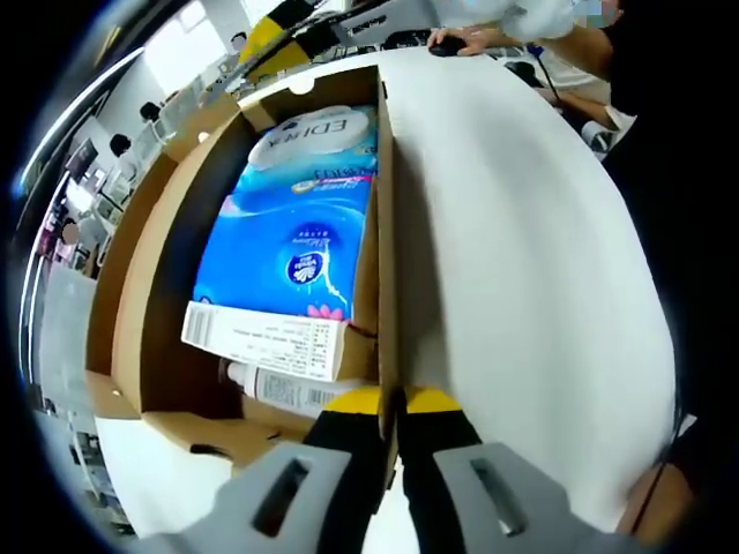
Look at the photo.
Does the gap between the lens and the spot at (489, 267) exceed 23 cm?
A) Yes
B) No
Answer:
B)
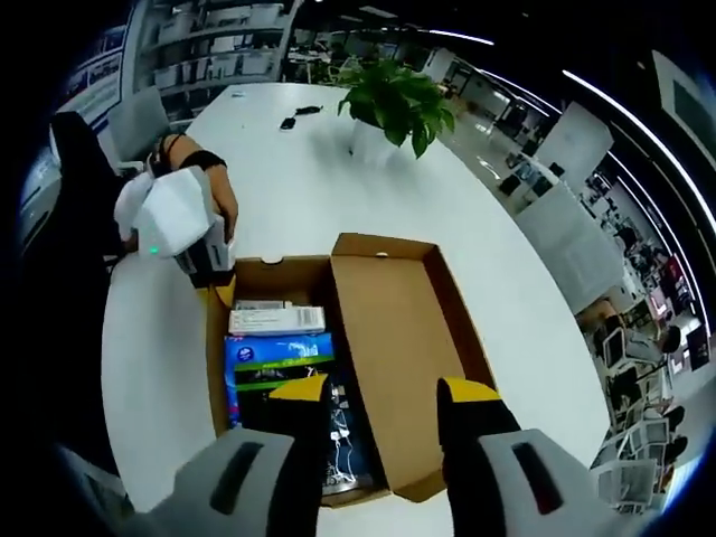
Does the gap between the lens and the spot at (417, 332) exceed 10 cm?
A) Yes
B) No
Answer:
A)
